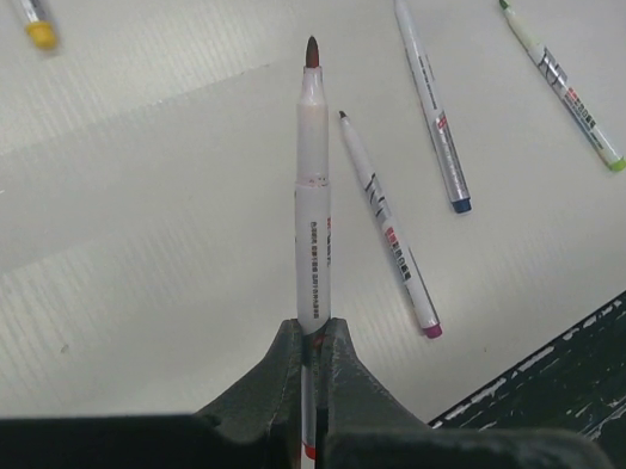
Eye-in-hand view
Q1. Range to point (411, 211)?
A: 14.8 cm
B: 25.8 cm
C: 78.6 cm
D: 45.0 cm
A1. B

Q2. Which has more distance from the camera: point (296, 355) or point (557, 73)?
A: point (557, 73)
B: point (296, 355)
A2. A

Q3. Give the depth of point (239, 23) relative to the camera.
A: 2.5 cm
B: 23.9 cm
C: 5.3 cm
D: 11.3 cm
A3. B

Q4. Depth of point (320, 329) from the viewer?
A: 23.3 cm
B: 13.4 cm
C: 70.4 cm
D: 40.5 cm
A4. B

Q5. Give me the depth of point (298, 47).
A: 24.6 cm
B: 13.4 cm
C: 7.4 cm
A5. A

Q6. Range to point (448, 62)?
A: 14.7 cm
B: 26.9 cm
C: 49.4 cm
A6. B

